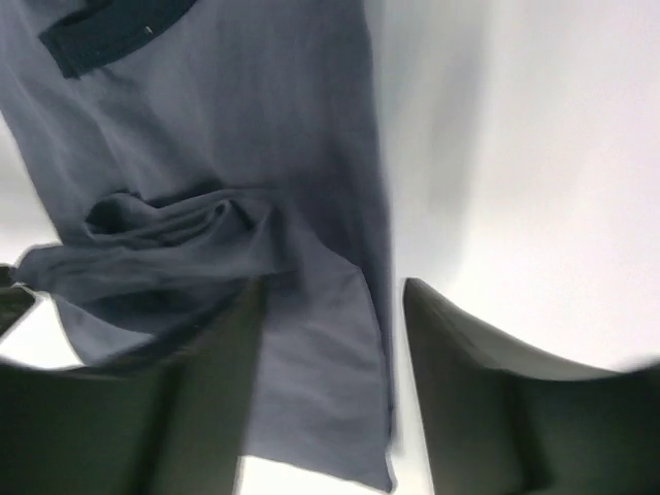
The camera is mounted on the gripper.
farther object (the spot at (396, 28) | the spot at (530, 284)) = the spot at (530, 284)
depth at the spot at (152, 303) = 22.7 centimeters
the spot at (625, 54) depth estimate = 13.6 centimeters
